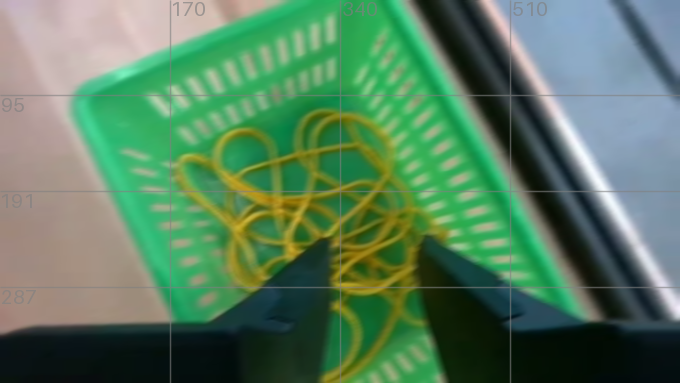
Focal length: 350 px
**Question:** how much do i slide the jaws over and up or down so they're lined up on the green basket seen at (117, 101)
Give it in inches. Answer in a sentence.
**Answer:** 3.3 inches left and 1.7 inches up should do it.

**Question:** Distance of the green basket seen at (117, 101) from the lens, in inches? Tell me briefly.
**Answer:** Estimated at 4.3 inches.

